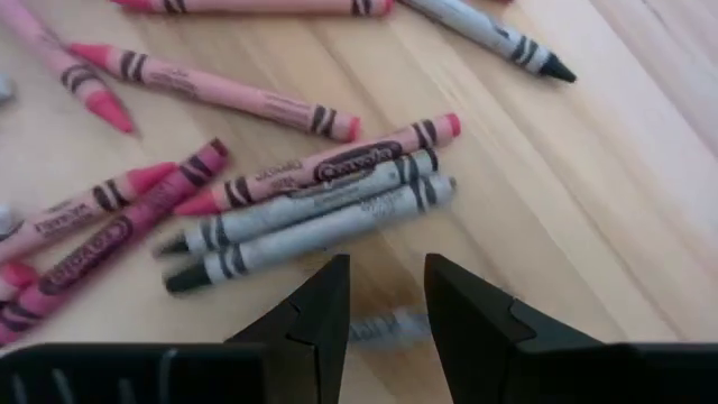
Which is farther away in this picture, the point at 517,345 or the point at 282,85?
point at 282,85

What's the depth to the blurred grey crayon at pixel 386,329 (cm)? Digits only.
10.5

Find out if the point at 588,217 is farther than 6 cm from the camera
Yep.

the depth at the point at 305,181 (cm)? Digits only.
11.1

